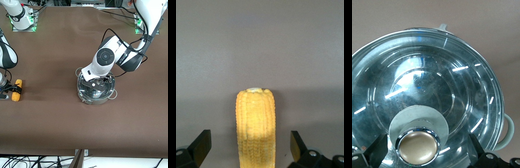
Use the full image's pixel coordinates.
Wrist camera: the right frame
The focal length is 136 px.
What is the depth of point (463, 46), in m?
0.180
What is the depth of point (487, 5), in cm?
30.1
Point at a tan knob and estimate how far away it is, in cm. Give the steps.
Location: (418, 147)
Opposite edges: (400, 155), (436, 140)
Size in the image = sqrt((436 - 400)**2 + (155 - 140)**2) = 39 px
True size ~ 3.7 cm
Distance = focal length * true size / size in the image = 136 * 3.7 / 39 = 12.9 cm
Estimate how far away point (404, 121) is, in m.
0.150
